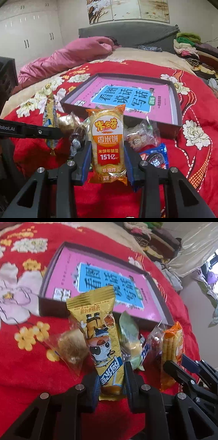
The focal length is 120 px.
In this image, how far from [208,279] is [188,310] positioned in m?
0.90

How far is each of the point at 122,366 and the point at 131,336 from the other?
11.5cm

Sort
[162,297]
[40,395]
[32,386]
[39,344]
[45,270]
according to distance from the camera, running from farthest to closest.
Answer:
1. [162,297]
2. [45,270]
3. [39,344]
4. [32,386]
5. [40,395]

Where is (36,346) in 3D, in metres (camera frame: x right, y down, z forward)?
(-0.091, 0.018, 0.126)

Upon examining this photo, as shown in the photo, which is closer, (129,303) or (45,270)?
(45,270)

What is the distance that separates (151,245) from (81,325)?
189.6 cm

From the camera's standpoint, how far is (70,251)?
257mm

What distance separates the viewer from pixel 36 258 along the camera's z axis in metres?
0.18

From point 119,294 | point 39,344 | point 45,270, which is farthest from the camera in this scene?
point 119,294

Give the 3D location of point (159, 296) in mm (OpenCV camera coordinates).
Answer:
(155, -107, 330)

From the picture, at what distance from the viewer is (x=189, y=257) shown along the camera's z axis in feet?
3.83

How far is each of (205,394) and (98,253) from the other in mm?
397

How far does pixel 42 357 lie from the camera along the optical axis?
12.6 centimetres

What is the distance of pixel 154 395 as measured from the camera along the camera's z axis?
0.218ft

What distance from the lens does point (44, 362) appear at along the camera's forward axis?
0.12m

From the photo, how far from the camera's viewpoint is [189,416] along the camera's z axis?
0.04 metres

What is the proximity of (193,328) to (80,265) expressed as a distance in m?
1.75

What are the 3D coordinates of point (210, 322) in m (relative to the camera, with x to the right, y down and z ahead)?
(1.394, -0.133, 1.171)

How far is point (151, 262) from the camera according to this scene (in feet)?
2.05

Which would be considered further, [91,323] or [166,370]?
[166,370]

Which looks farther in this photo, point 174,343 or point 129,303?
point 129,303

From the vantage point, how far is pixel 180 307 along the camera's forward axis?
0.43 m

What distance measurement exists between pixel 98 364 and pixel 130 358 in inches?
3.48
